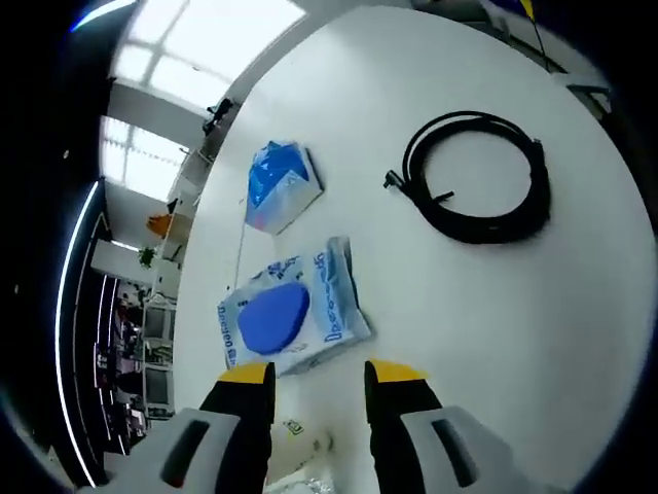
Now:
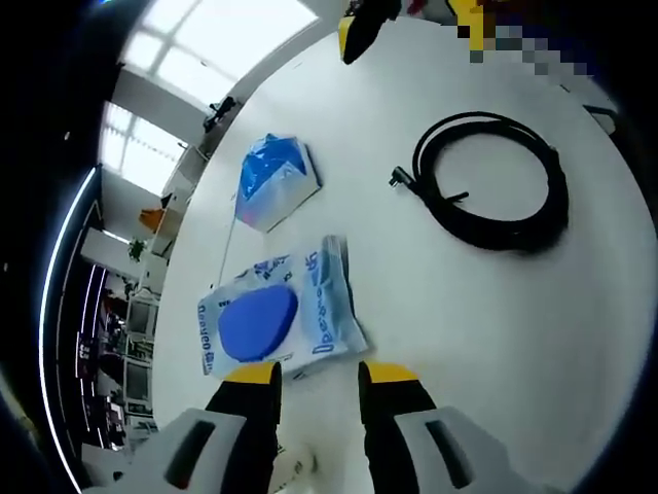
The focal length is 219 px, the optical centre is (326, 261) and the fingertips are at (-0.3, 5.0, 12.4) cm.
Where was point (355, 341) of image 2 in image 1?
[359, 329]
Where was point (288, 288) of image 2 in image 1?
[300, 285]
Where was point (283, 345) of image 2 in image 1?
[298, 336]
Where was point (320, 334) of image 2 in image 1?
[330, 325]
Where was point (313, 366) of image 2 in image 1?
[324, 354]
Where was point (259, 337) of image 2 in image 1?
[277, 331]
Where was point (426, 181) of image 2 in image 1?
[415, 183]
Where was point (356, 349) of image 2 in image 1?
[361, 336]
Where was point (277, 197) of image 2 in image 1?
[283, 203]
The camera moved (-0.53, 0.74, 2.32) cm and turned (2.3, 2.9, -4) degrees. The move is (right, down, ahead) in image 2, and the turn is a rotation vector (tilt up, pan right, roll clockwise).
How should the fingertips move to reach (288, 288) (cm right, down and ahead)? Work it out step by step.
Match in image 1: (300, 285)
Lens distortion: small
With the camera's turn undone = (300, 285) rotated by (-2.3, -2.9, 4) degrees = (287, 292)
Disparity in y = 292 − 288 = 4 px, too small to triangulate
Depth ≈ 20.4 cm
Right of the camera = (x − centre x) × depth ÷ focal length = (288 − 326) × 20.4 ÷ 219 = -3.5 cm
Down from the camera = (y − centre y) × depth ÷ focal length = (288 − 261) × 20.4 ÷ 219 = 2.5 cm
Offset = (right, down, depth) − fingertips = (-3.5, 2.5, 20.4) − (-0.3, 5.0, 12.4) = (-3.2, -2.5, 8.0) cm
Between the fingers? no
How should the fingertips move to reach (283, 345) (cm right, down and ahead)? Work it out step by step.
Match in image 1: (298, 336)
Lens distortion: small
With the camera's turn undone = (298, 336) rotated by (-2.3, -2.9, 4) degrees = (281, 344)
Disparity in x = 281 − 283 = -2 px, too small to triangulate
Depth ≈ 17.8 cm
Right of the camera ≈ -3.7 cm
Down from the camera ≈ 7.3 cm
Offset = (right, down, depth) − fingertips = (-3.7, 7.3, 17.8) − (-0.3, 5.0, 12.4) = (-3.4, 2.3, 5.4) cm
Between the fingers? no
